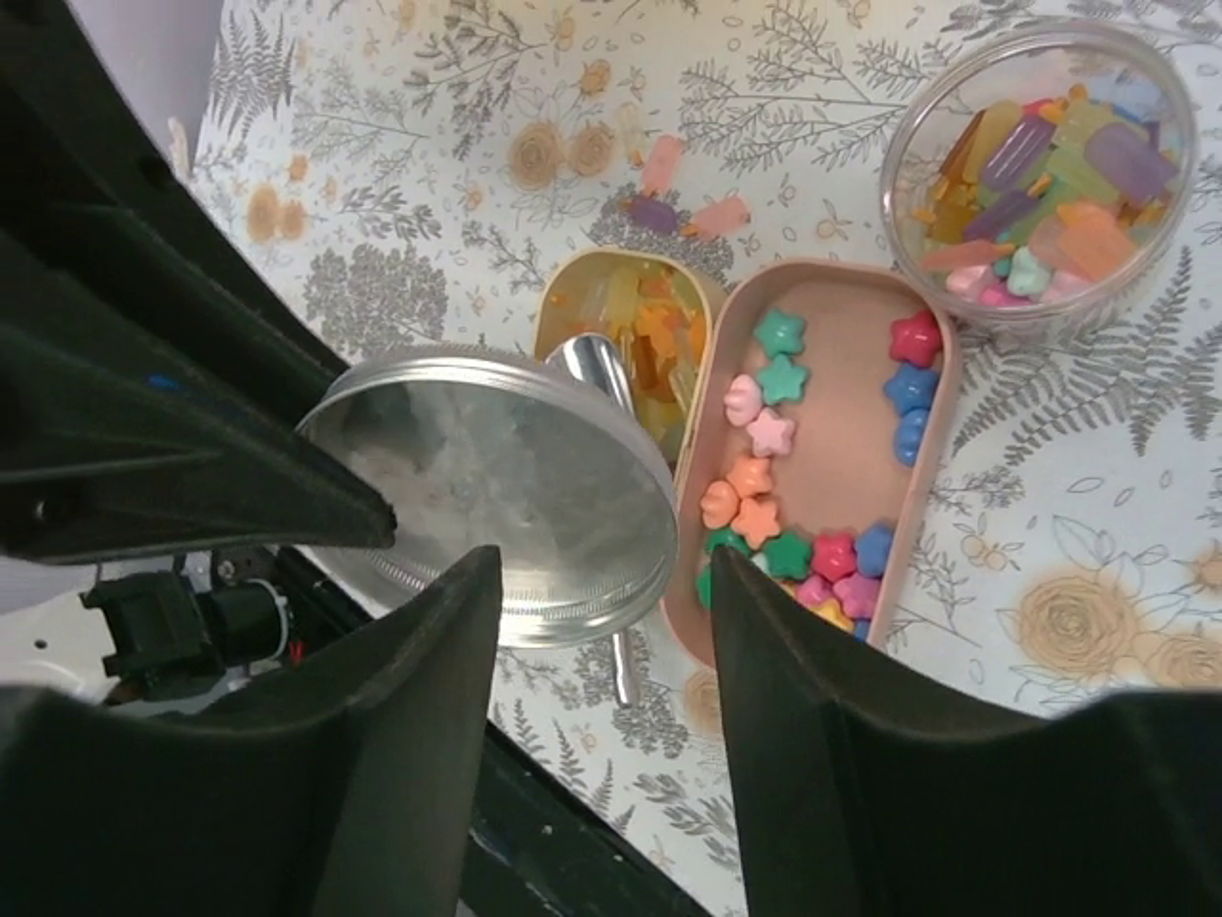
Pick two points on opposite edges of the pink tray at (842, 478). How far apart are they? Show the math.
Actual size ≈ 10.3 cm
Opposite edges: (692, 439), (922, 502)
Size in the image = √((922 - 692)² + (502 - 439)²) = 238 px
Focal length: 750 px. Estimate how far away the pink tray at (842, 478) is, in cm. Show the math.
Depth = focal length × actual size / size in the image = 750 × 10.3 / 238 = 32.5 cm
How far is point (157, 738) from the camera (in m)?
0.04
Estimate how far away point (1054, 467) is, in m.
0.30
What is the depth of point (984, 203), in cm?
27.4
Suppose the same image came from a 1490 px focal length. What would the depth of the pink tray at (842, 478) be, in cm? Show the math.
Depth = focal length × actual size / size in the image = 1490 × 10.3 / 238 = 64.5 cm
